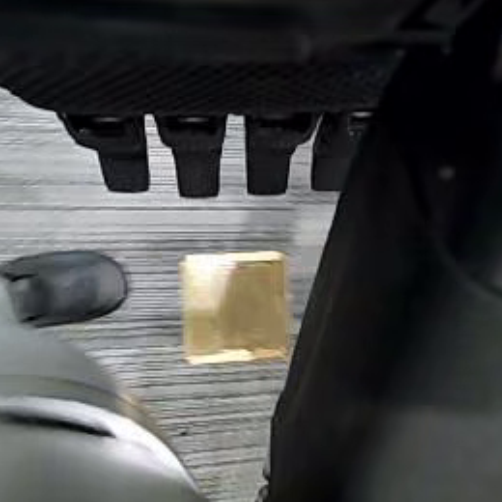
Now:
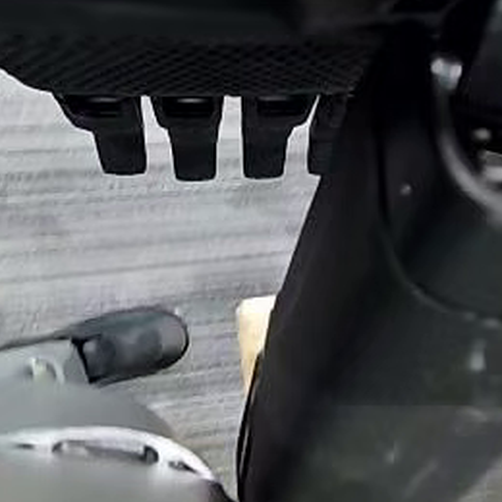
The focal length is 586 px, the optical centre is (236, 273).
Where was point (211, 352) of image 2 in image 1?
[151, 304]
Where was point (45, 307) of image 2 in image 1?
out of view
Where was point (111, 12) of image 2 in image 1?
on the gripper
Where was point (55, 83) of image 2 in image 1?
on the gripper
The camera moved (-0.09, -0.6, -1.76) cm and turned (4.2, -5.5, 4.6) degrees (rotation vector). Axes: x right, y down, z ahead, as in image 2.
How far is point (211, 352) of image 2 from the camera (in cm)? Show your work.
Match in image 1: (151, 304)
Lens distortion: small
With the camera's turn undone = (151, 304) rotated by (-4.2, 5.5, -4.6) degrees = (212, 351)
Disparity in x = 212 - 211 = 1 px, too small to triangulate
Depth by eye ≈ 59.5 cm
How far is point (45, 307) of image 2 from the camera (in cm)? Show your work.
Match in image 1: out of view, so can't triangulate
Depth by eye ≈ 56.7 cm
